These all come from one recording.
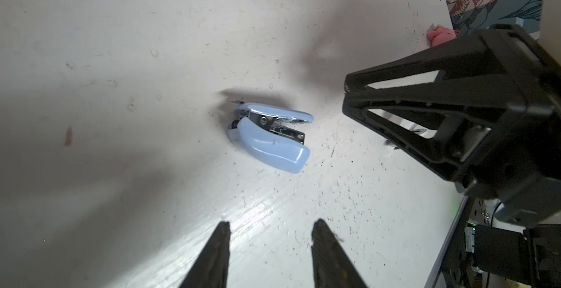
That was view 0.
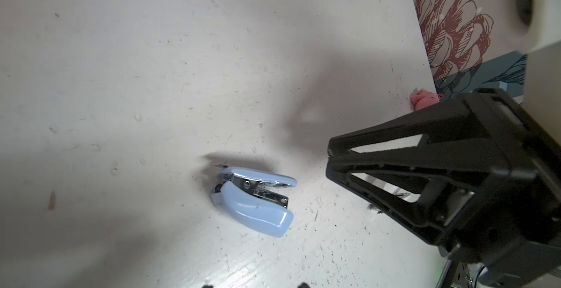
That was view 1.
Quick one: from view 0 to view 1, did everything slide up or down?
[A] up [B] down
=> B
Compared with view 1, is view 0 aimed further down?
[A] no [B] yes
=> B
